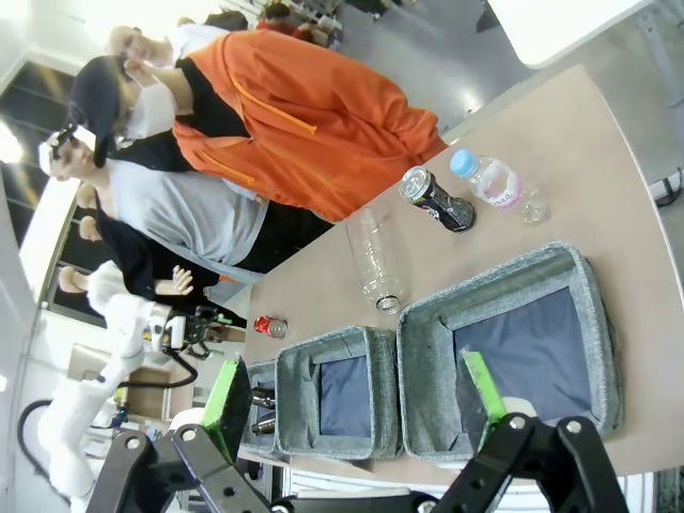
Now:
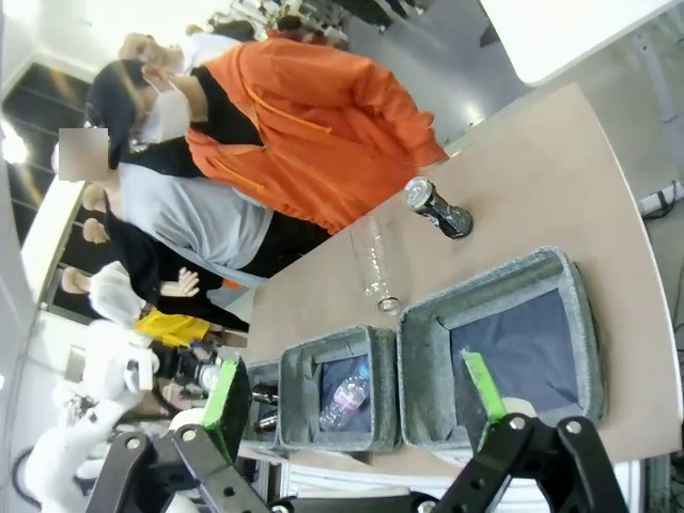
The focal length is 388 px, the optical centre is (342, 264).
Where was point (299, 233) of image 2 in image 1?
[296, 225]
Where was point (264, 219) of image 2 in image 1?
[259, 212]
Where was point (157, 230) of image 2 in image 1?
[149, 227]
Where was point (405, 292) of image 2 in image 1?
[405, 290]
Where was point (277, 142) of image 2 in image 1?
[264, 134]
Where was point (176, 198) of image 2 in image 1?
[167, 194]
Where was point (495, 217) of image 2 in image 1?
[499, 209]
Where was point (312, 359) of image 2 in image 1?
[310, 360]
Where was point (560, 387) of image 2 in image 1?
[572, 393]
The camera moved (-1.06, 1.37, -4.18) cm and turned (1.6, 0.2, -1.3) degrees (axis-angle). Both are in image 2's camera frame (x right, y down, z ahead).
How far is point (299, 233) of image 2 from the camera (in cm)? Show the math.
In image 1: (296, 225)
Lens distortion: small
Corrected for the turn = (296, 225) rotated by (-1.6, -0.2, 1.3) degrees = (296, 235)
Disparity in x = 296 − 299 = -3 px, too small to triangulate
Estimated depth ≈ 147.1 cm
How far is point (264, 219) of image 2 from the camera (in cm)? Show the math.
In image 1: (259, 212)
Lens distortion: small
Corrected for the turn = (259, 212) rotated by (-1.6, -0.2, 1.3) degrees = (259, 221)
Disparity in x = 259 − 264 = -5 px, too small to triangulate
Estimated depth ≈ 134.8 cm
